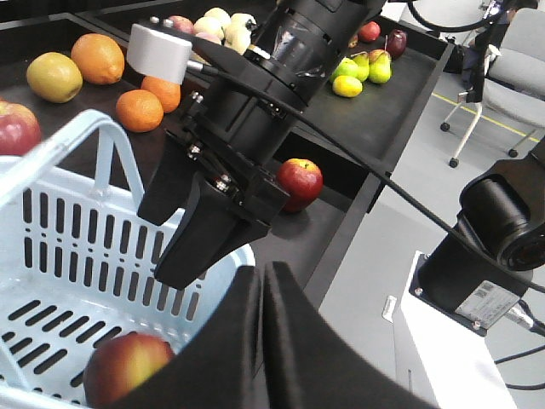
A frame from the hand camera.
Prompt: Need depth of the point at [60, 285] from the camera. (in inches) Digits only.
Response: 18.6

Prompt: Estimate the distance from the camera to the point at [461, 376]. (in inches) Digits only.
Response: 16.6

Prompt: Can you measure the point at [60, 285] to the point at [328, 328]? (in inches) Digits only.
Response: 18.1

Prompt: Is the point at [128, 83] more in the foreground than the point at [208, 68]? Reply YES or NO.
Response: NO.

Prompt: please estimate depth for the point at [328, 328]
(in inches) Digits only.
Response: 3.3

